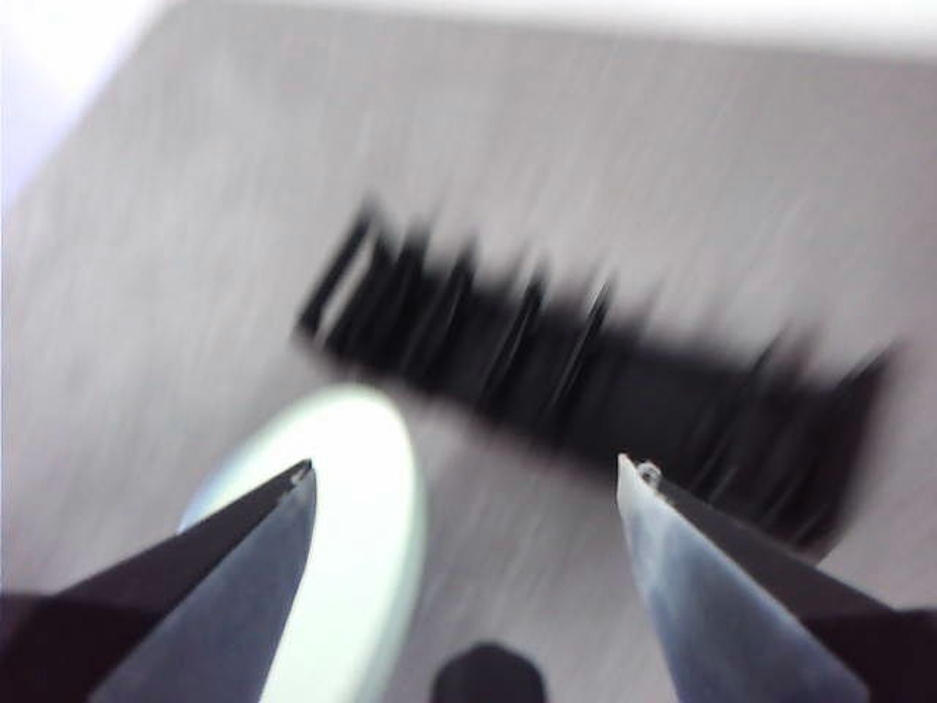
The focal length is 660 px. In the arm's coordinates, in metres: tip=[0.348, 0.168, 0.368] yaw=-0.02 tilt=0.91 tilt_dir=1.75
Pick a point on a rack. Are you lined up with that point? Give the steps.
Rack: pixel (586, 368)
Where the gripper would land if lowered straight down: (607, 649)
Gap right in the picture: about 0.002 m
Gap up in the picture: about 0.196 m
Picture right, in the arm's axes = (cos(yaw), sin(yaw)) = (cos(-0.02), sin(-0.02)) = (1.000, -0.020)
Picture up, in the arm's axes = (-sin(yaw), cos(yaw)) = (0.020, 1.000)
Move = gap right * picture right + gap up * picture up = 0.002 * (1.000, -0.020) + 0.196 * (0.020, 1.000) = (0.006, 0.196) m
Goal = tip + move = (0.348, 0.168) + (0.006, 0.196) = (0.354, 0.364) m
Length of the move = sqrt(0.006^2 + 0.196^2) = 0.196 m
Lined up (within 0.02 m)? 0.196 >= 0.02, so no
